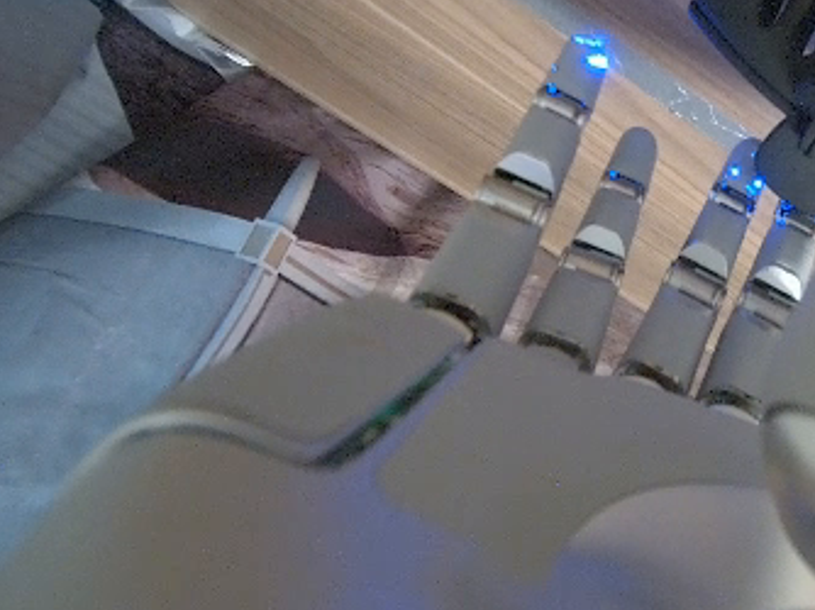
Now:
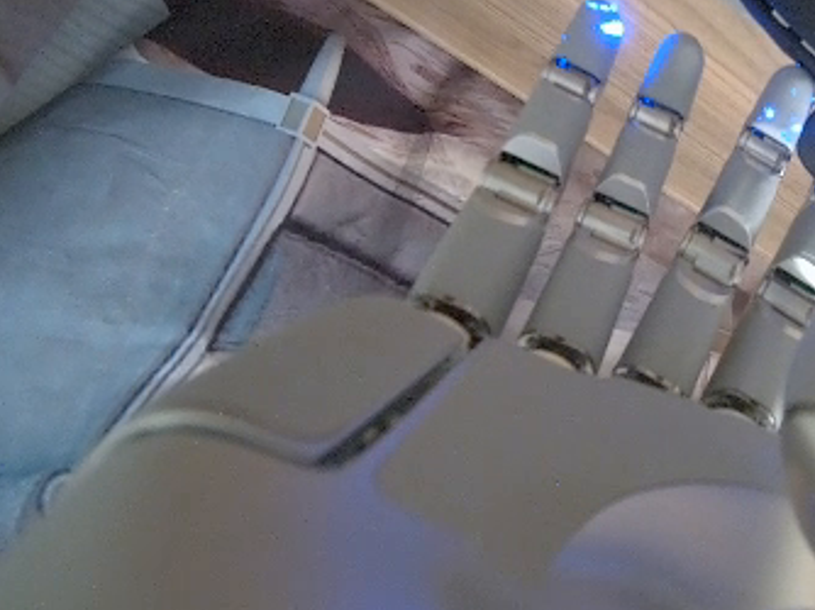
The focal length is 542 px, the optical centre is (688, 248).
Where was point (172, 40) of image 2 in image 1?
[131, 167]
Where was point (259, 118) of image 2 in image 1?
[218, 246]
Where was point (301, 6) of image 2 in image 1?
[277, 130]
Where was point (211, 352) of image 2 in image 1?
hidden
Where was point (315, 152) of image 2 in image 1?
[276, 279]
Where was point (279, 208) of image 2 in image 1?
[228, 341]
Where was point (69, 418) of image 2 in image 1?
out of view
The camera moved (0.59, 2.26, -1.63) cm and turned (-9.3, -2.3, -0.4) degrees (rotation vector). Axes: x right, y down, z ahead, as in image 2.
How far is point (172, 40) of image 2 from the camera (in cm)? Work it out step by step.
Same point in image 1: (131, 167)
Lens distortion: small, but non-square pixels can throw off triangulation
Depth ≈ 37.0 cm
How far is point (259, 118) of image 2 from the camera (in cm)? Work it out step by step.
Same point in image 1: (218, 246)
Lens distortion: small, but non-square pixels can throw off triangulation
Depth ≈ 38.3 cm
